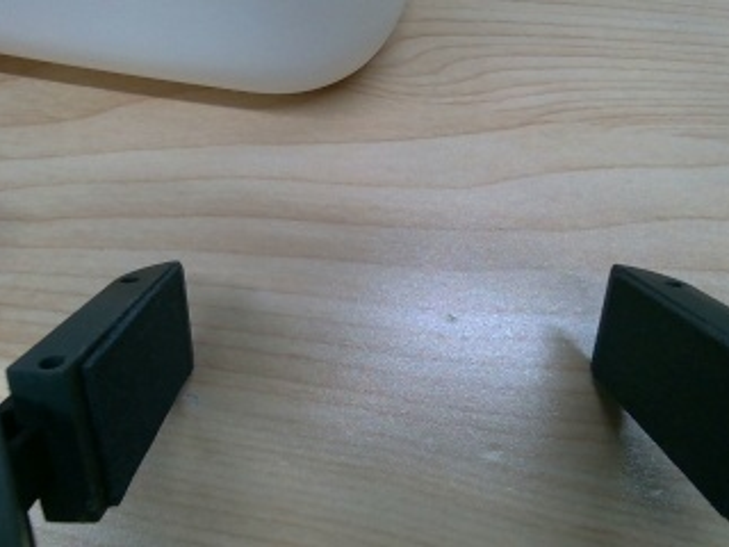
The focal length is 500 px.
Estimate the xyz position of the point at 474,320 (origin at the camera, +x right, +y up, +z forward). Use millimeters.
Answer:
(23, -10, 104)

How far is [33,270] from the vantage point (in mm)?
107

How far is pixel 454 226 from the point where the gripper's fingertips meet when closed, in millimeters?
22

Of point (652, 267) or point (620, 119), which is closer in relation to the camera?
point (652, 267)

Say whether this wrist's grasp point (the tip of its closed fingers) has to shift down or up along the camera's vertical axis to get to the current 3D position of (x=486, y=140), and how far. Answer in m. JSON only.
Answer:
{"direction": "up", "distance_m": 0.040}

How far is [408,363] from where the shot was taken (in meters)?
0.099

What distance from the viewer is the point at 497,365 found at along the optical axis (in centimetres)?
10.0

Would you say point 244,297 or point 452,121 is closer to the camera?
point 244,297

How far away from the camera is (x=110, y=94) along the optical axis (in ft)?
0.429

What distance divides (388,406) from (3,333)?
0.265ft

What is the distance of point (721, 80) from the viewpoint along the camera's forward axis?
0.138m

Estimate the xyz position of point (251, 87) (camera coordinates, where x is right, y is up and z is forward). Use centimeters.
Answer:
(-2.8, 4.6, 12.1)

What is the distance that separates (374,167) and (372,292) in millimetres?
34

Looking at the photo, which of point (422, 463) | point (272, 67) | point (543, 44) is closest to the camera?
point (422, 463)

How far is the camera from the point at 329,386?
97mm

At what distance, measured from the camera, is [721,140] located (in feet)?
0.421

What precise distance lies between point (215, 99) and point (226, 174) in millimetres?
26

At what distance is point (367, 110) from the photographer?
0.426ft

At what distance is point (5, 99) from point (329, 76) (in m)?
0.089

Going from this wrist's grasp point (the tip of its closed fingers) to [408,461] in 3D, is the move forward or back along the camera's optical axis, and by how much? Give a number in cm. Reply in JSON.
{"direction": "back", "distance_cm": 2.2}

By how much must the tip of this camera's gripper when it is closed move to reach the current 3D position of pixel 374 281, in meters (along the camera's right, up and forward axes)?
(-0.004, 0.005, -0.005)

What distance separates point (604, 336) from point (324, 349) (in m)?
0.052

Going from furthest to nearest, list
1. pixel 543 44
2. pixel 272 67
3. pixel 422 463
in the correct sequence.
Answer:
1. pixel 543 44
2. pixel 272 67
3. pixel 422 463

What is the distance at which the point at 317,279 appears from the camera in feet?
0.352

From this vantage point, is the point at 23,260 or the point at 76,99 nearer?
the point at 23,260

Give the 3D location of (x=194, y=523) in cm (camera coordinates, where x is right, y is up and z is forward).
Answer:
(-3.0, -4.4, 8.5)

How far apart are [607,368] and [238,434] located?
0.071m
